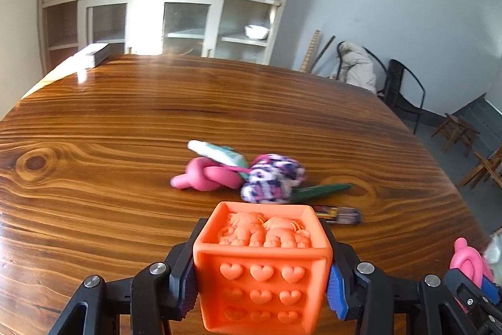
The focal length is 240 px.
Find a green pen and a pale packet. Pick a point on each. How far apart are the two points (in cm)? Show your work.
Green pen: at (321, 191), depth ≈ 28.8 cm
Pale packet: at (216, 152), depth ≈ 26.0 cm
Offset across the image ≈ 13.4 cm
Depth offset = 28.8 − 26.0 = 2.8 cm
Distance = √(offset across the image² + depth offset²) = √(13.4² + 2.8²) = 13.7 cm
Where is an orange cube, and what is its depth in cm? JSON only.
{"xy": [264, 268], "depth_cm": 7.8}
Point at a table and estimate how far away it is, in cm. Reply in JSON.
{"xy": [106, 161], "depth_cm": 25.5}
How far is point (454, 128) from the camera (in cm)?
256.0
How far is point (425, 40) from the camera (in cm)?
199.1
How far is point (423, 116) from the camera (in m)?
2.864
